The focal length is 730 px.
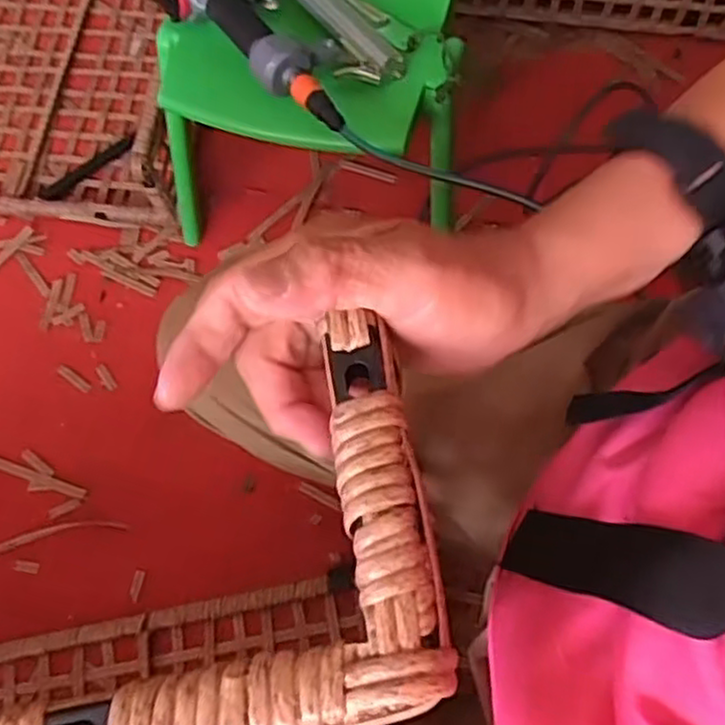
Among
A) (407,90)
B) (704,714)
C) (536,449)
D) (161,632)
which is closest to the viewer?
(704,714)

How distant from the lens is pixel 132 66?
111.6 cm

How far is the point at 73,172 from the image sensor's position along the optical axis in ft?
3.429

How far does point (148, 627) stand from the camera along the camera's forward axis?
2.664ft

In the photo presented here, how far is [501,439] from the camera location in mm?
421

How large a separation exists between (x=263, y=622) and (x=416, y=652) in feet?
2.191

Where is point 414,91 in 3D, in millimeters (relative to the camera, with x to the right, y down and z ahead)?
(53, -275, 739)

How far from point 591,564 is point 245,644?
62.6cm

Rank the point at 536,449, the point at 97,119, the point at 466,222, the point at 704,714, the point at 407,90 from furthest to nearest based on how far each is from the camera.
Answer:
1. the point at 97,119
2. the point at 466,222
3. the point at 407,90
4. the point at 536,449
5. the point at 704,714

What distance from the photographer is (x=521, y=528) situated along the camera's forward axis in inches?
13.91

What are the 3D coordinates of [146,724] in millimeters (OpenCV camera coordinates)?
(-58, 97, 201)

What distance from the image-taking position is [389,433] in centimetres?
22.6

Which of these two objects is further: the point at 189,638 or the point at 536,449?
the point at 189,638

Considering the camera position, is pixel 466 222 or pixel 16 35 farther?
pixel 16 35

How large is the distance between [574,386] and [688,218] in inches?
5.75

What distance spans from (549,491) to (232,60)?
1.897ft

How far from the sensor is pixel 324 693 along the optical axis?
0.648 feet

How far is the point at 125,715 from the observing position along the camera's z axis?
0.664 ft

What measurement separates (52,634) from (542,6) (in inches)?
42.10

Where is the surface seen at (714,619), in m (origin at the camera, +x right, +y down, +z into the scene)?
(0.110, 0.081, 0.222)

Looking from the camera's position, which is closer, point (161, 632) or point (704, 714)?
point (704, 714)

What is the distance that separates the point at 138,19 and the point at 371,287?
111.8 centimetres

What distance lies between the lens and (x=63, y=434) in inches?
36.12
